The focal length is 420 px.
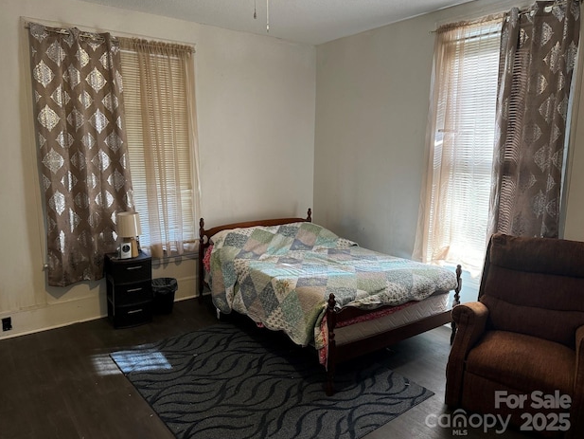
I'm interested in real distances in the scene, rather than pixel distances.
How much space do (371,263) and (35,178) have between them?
283 centimetres

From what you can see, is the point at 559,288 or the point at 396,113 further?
the point at 396,113

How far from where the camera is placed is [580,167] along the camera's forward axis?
9.29ft

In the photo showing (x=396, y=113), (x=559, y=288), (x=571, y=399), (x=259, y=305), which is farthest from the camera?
(x=396, y=113)

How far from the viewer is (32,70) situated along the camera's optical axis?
3.23 meters

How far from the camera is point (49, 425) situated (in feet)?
7.69

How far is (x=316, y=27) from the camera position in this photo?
4.10m

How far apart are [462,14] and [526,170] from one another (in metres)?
1.41

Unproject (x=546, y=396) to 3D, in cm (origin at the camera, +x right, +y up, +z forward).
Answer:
(134, -93, 222)

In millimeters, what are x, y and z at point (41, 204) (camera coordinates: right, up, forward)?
(-2041, 124, 3408)

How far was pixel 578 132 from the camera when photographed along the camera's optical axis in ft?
9.25

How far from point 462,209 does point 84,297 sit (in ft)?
11.0

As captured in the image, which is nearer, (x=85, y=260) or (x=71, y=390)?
(x=71, y=390)

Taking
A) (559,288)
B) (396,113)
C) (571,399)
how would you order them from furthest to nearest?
1. (396,113)
2. (559,288)
3. (571,399)

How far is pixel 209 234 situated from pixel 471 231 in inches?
95.0

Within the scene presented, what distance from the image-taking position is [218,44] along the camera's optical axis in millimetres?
4154

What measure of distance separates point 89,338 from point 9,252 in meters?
0.93

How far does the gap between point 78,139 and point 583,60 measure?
3737 millimetres

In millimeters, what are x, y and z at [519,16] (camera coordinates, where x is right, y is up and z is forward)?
(1602, 1429, 2972)

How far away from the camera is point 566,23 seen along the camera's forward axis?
2753 mm

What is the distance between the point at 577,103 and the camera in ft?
9.20

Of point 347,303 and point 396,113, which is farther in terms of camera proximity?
point 396,113

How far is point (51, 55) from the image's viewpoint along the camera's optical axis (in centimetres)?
327
